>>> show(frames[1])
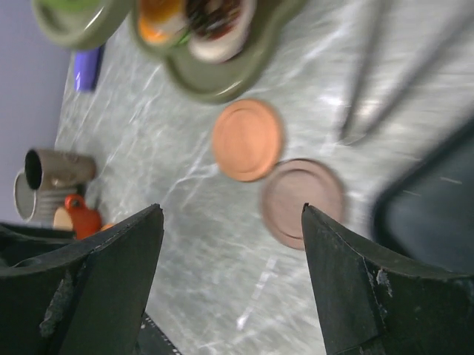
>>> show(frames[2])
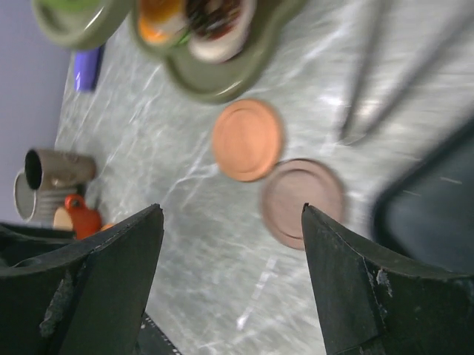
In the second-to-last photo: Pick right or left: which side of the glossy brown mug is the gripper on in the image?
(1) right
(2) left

(1)

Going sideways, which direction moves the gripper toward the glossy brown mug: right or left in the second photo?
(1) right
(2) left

(2)

